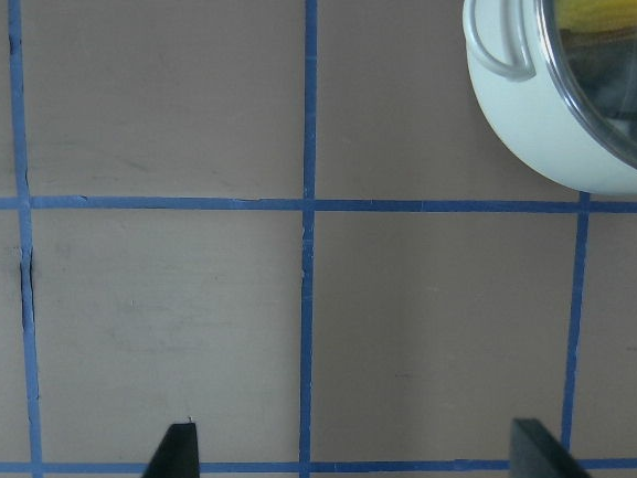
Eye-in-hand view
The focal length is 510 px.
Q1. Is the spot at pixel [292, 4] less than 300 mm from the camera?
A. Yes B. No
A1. B

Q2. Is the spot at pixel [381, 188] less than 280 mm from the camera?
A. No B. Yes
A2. A

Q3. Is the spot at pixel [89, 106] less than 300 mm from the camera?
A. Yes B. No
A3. B

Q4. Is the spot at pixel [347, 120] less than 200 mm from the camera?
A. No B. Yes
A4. A

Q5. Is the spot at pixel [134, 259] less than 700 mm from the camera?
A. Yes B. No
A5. A

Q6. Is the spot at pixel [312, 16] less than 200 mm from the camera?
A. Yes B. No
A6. B

